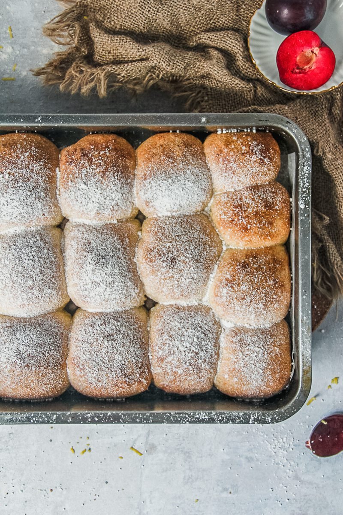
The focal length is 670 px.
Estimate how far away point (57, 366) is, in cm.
52.0
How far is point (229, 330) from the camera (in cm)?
52.4
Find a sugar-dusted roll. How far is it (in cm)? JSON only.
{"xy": [109, 353], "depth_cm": 51.3}
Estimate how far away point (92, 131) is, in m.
0.527
